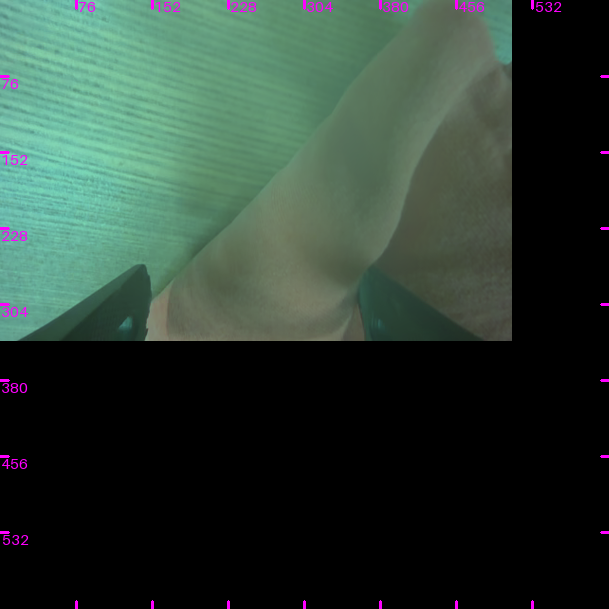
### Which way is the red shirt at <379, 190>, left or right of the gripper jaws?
right

